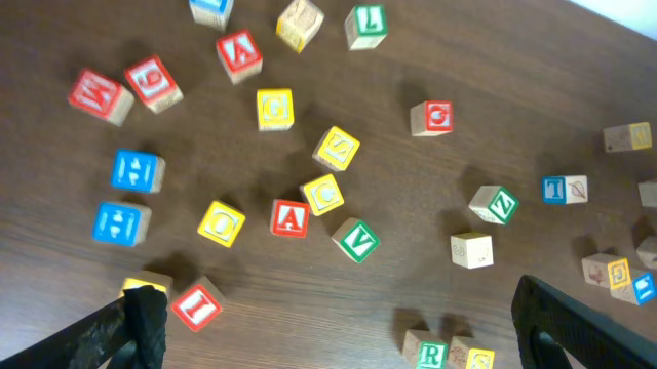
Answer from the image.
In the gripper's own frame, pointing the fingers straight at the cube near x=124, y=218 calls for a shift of 164 millimetres to the left and 70 millimetres down.
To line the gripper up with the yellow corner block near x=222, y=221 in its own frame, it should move 91 millimetres to the left and 81 millimetres down.
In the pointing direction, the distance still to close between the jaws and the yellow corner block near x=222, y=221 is 171 millimetres.
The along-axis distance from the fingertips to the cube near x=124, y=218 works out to 157 millimetres.
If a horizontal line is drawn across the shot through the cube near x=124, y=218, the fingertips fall below it.
